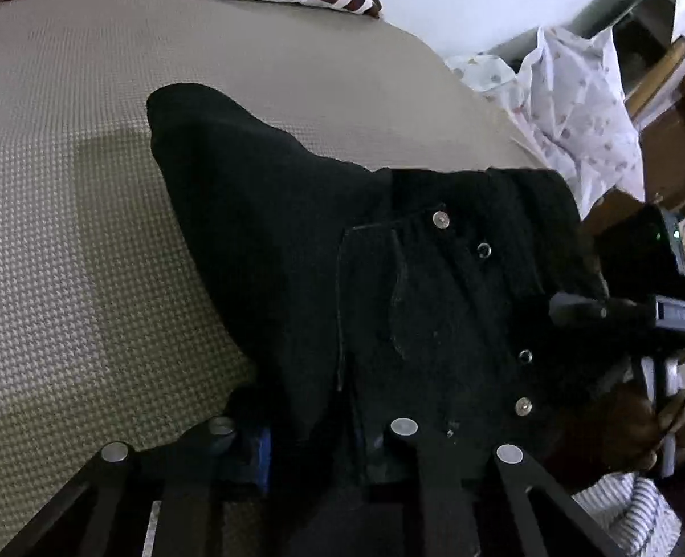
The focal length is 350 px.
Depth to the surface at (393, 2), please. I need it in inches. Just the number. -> 21.9
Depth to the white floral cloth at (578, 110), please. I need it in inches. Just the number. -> 30.3
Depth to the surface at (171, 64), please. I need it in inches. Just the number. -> 7.3
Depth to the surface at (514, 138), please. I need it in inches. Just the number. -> 26.2
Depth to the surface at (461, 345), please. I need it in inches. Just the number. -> 6.5
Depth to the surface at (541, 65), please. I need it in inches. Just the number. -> 30.7
